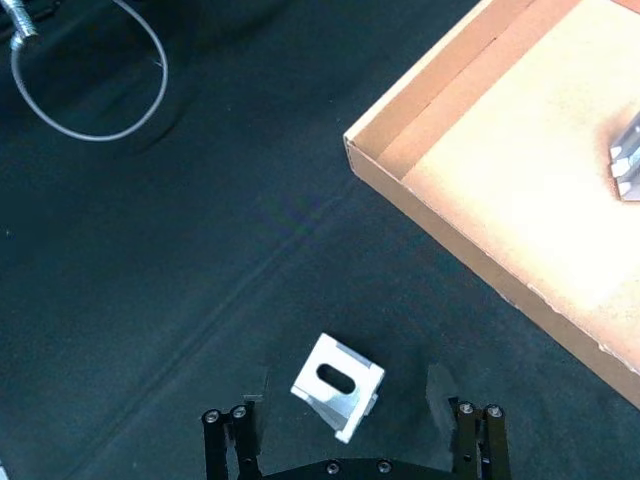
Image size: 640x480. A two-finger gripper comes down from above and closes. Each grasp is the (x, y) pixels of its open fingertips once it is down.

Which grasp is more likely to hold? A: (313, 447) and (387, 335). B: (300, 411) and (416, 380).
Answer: A

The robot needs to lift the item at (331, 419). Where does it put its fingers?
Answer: [[314, 432], [379, 343]]

